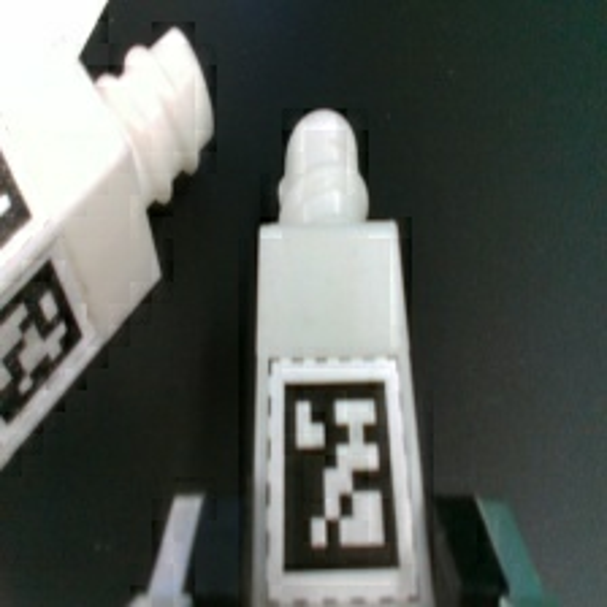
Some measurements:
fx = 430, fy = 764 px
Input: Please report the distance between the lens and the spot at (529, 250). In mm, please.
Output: Around 137 millimetres.
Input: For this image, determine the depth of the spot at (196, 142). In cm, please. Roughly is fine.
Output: Around 12 centimetres.
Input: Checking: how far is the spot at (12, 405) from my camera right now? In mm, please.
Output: Around 102 millimetres.
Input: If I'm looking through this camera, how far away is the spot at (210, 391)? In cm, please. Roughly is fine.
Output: Around 12 centimetres.
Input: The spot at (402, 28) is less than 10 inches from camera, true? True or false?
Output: True.
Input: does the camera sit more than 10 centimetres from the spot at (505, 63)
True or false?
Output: True.
